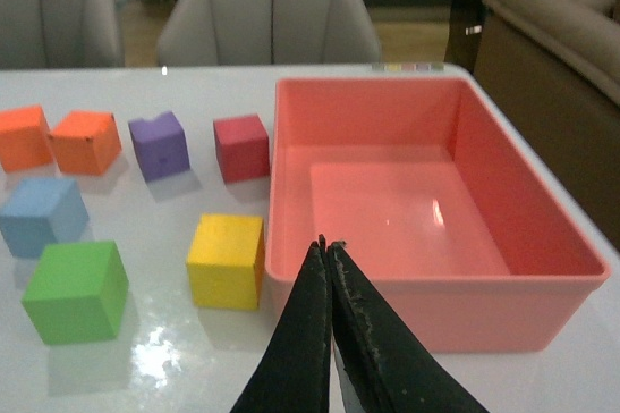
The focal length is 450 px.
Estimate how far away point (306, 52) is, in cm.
103.0
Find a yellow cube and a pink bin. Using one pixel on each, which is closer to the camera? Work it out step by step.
Yellow cube: pixel (223, 262), depth: about 38.2 cm
Pink bin: pixel (400, 167), depth: about 59.0 cm
Comparison: 38.2 < 59.0
Answer: yellow cube
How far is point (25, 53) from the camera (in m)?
1.082
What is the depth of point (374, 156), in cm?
61.2
